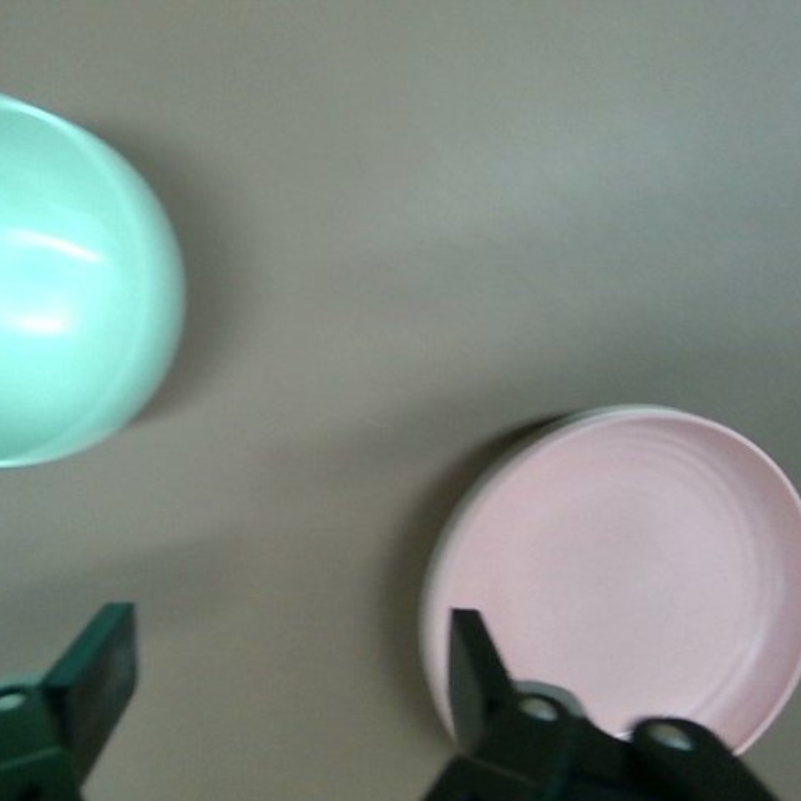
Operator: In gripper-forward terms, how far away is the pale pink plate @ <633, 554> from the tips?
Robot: 15.2 cm.
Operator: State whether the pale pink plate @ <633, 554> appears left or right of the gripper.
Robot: Right.
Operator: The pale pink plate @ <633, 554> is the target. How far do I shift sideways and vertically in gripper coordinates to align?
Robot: Right: 15.8 cm; down: 2.4 cm.
